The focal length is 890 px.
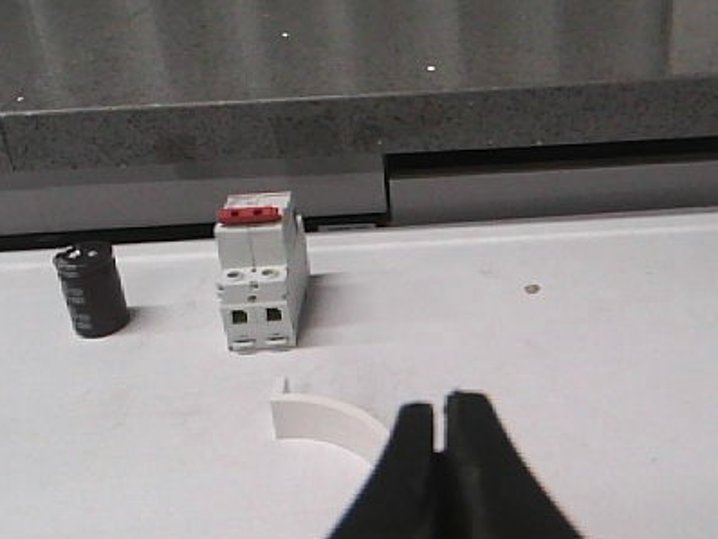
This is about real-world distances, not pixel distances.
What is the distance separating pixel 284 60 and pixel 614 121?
0.757ft

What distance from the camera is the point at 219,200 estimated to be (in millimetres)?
594

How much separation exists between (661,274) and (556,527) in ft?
1.483

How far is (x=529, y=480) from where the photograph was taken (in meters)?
0.091

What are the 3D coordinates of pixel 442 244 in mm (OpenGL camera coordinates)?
(54, 16, -566)

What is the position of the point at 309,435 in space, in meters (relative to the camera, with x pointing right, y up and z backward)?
(-0.022, -0.075, -0.413)

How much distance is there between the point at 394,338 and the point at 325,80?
18.4 cm

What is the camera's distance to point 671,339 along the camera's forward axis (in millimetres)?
450

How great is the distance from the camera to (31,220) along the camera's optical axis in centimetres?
60.8

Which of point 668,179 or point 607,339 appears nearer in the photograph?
point 607,339

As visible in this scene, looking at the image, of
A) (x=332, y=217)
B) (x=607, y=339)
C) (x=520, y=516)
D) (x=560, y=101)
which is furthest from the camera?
(x=332, y=217)

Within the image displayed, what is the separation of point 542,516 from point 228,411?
0.368 m

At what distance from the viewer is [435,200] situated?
0.589m

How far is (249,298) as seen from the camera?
0.463m

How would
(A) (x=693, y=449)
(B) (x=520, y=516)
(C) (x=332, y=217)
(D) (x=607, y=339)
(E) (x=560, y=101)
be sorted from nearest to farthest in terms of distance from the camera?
(B) (x=520, y=516) < (A) (x=693, y=449) < (D) (x=607, y=339) < (E) (x=560, y=101) < (C) (x=332, y=217)

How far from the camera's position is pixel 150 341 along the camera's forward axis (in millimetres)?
502

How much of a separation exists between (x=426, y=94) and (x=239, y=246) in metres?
0.152

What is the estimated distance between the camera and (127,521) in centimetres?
38.2

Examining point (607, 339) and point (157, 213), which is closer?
point (607, 339)

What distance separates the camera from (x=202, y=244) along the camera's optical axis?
60.0cm

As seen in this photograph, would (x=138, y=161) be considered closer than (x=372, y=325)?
No

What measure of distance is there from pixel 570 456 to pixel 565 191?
241 millimetres

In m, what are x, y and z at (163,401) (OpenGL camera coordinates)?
(-0.095, -0.064, -0.453)
